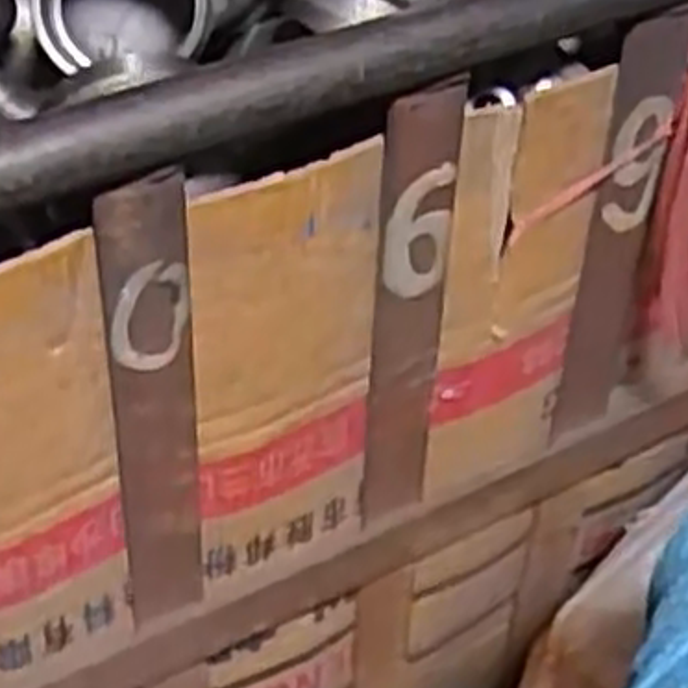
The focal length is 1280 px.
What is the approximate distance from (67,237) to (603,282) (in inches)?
13.42

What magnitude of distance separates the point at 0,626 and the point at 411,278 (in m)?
0.267

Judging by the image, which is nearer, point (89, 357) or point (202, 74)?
point (202, 74)

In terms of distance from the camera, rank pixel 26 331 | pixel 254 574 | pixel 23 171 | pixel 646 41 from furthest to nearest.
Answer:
pixel 254 574, pixel 646 41, pixel 26 331, pixel 23 171

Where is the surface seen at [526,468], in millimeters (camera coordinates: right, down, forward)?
(111, 75, 801)

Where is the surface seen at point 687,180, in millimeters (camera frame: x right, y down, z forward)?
(179, -86, 674)

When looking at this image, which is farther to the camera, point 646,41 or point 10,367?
point 646,41

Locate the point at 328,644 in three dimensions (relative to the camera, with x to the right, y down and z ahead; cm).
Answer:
(-1.0, 18.5, 81.3)

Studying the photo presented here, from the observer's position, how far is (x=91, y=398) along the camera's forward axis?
57.9 centimetres

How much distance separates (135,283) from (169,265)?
1.6 centimetres

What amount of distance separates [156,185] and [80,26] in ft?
0.545

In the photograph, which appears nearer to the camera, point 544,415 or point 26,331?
point 26,331

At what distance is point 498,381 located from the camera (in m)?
0.741

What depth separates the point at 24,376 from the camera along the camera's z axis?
1.794ft

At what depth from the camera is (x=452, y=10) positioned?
552mm

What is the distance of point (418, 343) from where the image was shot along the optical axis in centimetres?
68.2

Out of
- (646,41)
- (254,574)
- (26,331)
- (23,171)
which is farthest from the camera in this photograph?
(254,574)

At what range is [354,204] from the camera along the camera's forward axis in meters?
0.595

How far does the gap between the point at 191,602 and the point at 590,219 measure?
302 mm

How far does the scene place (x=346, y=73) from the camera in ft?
1.720

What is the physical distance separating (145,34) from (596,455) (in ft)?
1.326

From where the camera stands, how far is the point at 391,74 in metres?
0.533

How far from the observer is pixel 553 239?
0.690 meters
